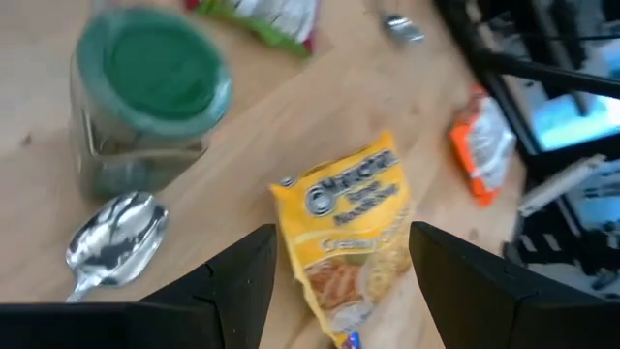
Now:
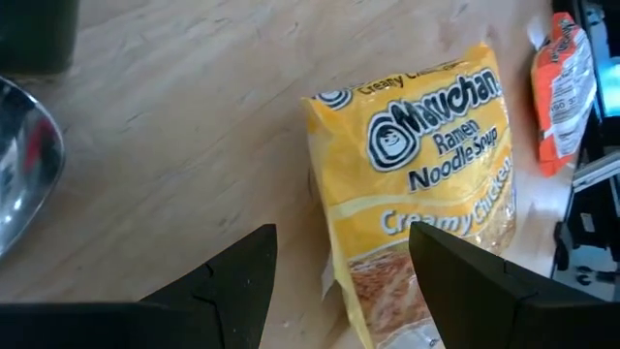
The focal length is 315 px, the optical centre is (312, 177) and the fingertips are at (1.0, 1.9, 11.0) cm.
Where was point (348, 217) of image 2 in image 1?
[301, 243]
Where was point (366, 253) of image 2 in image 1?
[313, 262]
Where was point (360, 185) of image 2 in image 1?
[306, 226]
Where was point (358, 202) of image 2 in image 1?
[306, 234]
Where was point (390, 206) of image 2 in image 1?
[326, 236]
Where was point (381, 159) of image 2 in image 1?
[315, 210]
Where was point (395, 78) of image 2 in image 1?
[324, 164]
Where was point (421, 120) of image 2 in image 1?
[340, 186]
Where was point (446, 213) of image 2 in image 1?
[361, 237]
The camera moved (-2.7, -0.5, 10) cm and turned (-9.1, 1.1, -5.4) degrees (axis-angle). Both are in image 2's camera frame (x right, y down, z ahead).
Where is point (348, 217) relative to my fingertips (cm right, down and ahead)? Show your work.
Same point in image 1: (301, 243)
Lens distortion: small
With the camera's turn undone = (301, 243) rotated by (9.1, -1.1, 5.4) degrees = (291, 191)
Disparity in x = 291 - 348 = -57 px
Pixels from centre = 291 - 312 = -21 px
Depth = (focal length * move right - pixels from centre * move ahead) / disparity = (315 * (-2.7) - (-21) * 10) / (-57) = (-850.5 - (-210)) / (-57) = -640.5 / (-57) = 11.2 cm
Right of the camera = (x - centre x) * depth / focal length = (348 - 312) * 11.2 / 315 = 1.3 cm
Down from the camera = (y - centre y) * depth / focal length = (217 - 177) * 11.2 / 315 = 1.4 cm
Offset = (right, down, depth) - fingertips = (1.3, 1.4, 11.2) - (1.0, 1.9, 11.0) = (0.3, -0.5, 0.2) cm
Between the fingers? yes
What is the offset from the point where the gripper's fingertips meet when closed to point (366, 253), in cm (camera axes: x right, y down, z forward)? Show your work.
Same point in image 1: (313, 262)
Lens distortion: small
With the camera's turn undone = (313, 262) rotated by (9.1, -1.1, 5.4) degrees = (302, 210)
Disparity in x = 302 - 366 = -64 px
Pixels from centre = 302 - 312 = -10 px
Depth = (focal length * move right - pixels from centre * move ahead) / disparity = (315 * (-2.7) - (-10) * 10) / (-64) = (-850.5 - (-100)) / (-64) = -750.5 / (-64) = 11.7 cm
Right of the camera = (x - centre x) * depth / focal length = (366 - 312) * 11.7 / 315 = 2.0 cm
Down from the camera = (y - centre y) * depth / focal length = (253 - 177) * 11.7 / 315 = 2.8 cm
Offset = (right, down, depth) - fingertips = (2.0, 2.8, 11.7) - (1.0, 1.9, 11.0) = (1.0, 0.9, 0.7) cm
Between the fingers? maybe
